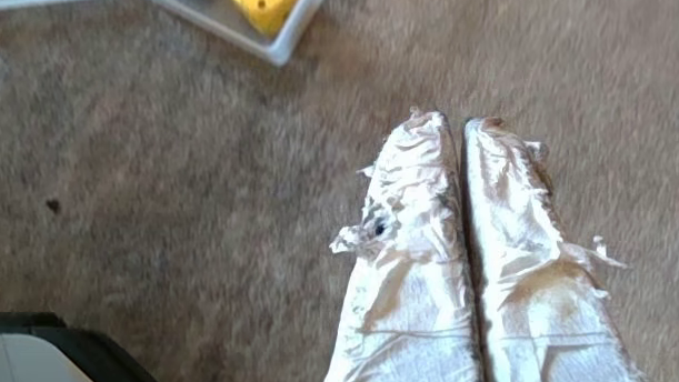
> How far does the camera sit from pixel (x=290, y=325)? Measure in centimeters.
It's about 69.3 centimeters away.
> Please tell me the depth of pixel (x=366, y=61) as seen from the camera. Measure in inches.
It's about 28.7 inches away.
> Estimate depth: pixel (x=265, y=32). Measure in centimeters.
Close to 72.3 centimeters.
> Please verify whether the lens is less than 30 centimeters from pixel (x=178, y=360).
No.
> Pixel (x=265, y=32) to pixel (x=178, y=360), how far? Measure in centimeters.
33.0 centimeters
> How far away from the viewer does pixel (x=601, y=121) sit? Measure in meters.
Around 0.694 meters.
